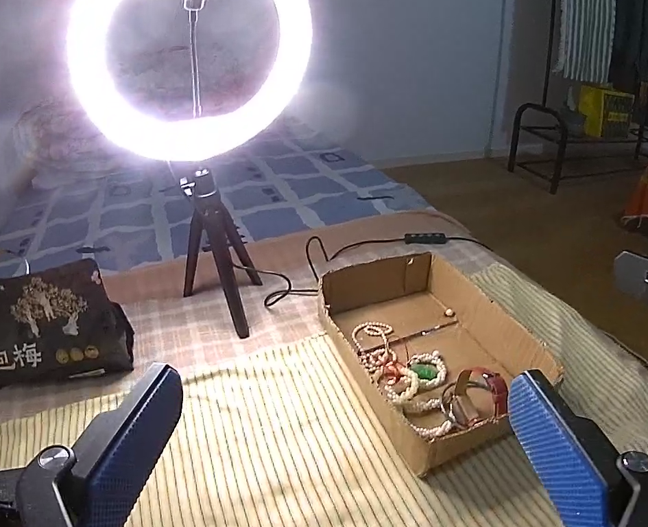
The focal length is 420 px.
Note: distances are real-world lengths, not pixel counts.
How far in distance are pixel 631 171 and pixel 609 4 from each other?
1.097 meters

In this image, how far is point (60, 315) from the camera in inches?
15.70

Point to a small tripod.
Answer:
[214, 260]

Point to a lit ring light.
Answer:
[190, 40]

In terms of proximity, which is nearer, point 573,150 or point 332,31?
point 332,31

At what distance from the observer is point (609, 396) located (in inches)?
15.27

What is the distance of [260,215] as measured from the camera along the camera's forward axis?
0.846 meters

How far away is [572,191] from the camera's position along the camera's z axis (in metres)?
1.797

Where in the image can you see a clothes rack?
[615,47]

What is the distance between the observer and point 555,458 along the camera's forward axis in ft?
0.265

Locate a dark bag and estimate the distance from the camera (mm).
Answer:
[32, 325], 391 mm

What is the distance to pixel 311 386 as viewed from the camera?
436mm

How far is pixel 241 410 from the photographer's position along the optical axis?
0.406 m

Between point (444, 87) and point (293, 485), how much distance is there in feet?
6.701

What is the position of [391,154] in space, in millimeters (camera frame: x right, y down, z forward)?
(332, -543, 2039)

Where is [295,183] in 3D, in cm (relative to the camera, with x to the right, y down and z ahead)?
(-6.8, -19.1, 100.1)

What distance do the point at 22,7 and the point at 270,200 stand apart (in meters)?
1.308

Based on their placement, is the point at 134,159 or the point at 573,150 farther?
the point at 573,150

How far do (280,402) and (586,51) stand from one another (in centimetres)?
216.3

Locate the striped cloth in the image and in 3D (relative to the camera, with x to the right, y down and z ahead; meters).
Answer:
(272, 507), at (-0.045, 0.207, 0.316)

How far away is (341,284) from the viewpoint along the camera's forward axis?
0.523 m
